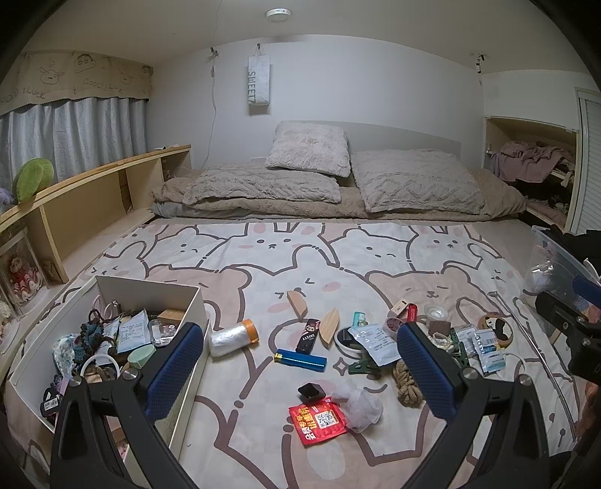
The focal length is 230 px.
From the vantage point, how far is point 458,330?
0.37m

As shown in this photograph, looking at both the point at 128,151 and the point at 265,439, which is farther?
the point at 128,151

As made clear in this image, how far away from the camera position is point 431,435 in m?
0.20

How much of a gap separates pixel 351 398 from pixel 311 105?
132.2 centimetres

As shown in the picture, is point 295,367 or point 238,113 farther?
point 238,113

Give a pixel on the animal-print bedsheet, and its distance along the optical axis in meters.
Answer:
(263,263), 0.625 meters

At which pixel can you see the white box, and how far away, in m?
[113,290], 0.352 m

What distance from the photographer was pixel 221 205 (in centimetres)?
89.3

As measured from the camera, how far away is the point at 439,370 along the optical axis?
0.07 meters

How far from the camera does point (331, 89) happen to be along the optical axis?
102.9 cm

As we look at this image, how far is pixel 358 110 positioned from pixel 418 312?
1153 mm

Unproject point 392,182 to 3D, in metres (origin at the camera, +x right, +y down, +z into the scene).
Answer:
(0.413, -0.328, 0.911)

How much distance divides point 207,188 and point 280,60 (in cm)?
86.1

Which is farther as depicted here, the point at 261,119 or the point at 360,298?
the point at 261,119

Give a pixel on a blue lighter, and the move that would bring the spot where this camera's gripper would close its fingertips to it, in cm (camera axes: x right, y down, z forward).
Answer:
(299,360), offset (0.3, 12.8, 21.2)

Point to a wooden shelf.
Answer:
(86, 203)

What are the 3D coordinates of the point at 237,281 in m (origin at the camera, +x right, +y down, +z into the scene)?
(-0.151, 0.059, 0.559)

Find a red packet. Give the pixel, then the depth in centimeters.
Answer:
[317,423], 24.6 centimeters

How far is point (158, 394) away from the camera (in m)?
0.06

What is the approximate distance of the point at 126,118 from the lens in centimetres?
85.6

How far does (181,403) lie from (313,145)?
107.3 centimetres

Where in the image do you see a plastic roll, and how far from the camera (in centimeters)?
[233, 337], 35.6 centimeters

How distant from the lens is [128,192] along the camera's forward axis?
977mm
